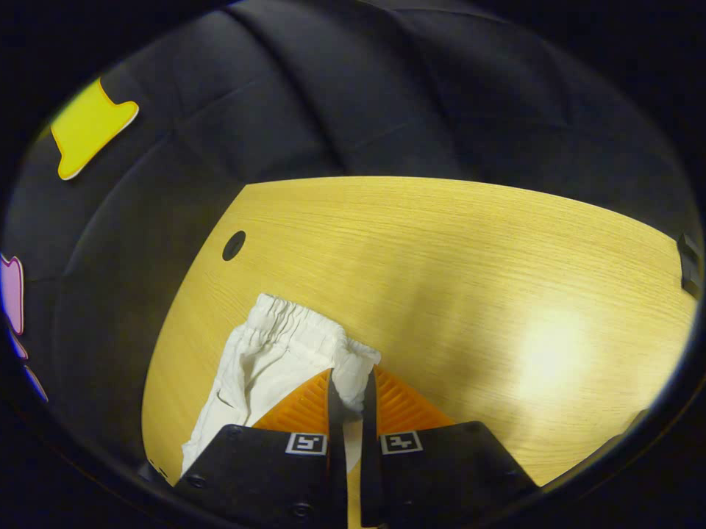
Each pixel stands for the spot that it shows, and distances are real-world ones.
Operator: How far do you reckon the spot at pixel (396, 397) is from the spot at pixel (394, 228)? Reply in plain English.
Robot: Straight-line distance, the spot at pixel (396, 397) to the spot at pixel (394, 228): 16.6 centimeters.
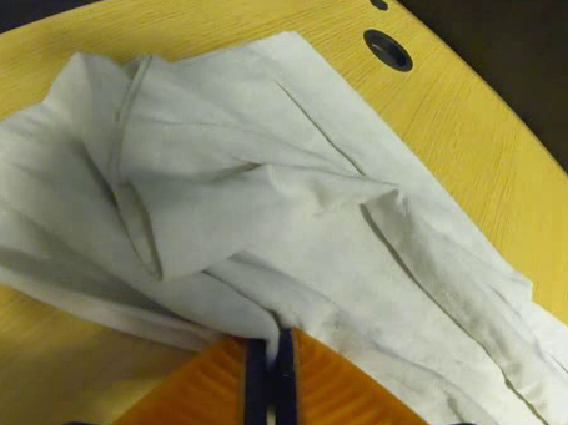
Operator: How far do you reckon the spot at pixel (124, 218) is from the spot at pixel (481, 50)? Reply in plain English.
Robot: Straight-line distance, the spot at pixel (124, 218) to the spot at pixel (481, 50): 42.7 centimeters.
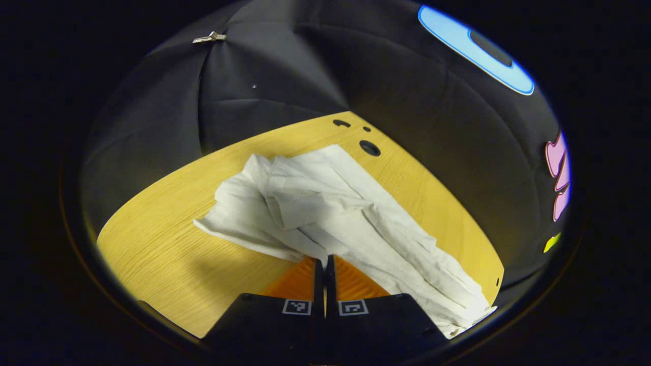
Operator: How far do you reckon the spot at pixel (330, 201) is from the spot at pixel (215, 182)? Reply in plain English.
Robot: Straight-line distance, the spot at pixel (330, 201) to the spot at pixel (215, 182): 15.3 centimeters.
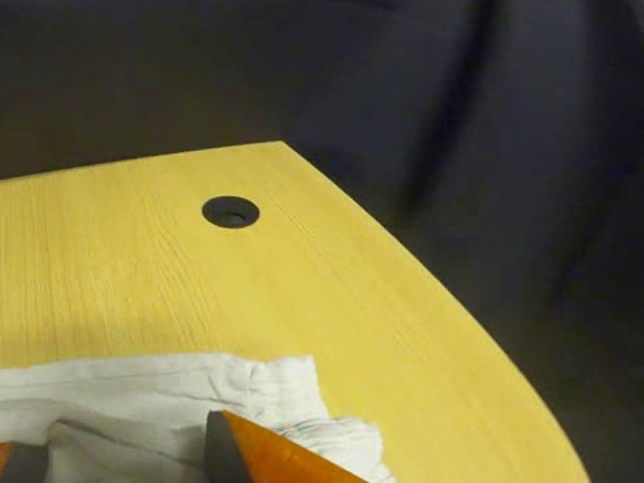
Operator: How far do you reckon the spot at pixel (335, 414) is from the spot at pixel (292, 306)? Reply in plain English.
Robot: Straight-line distance, the spot at pixel (335, 414) to the spot at pixel (292, 306): 11.1 centimeters.
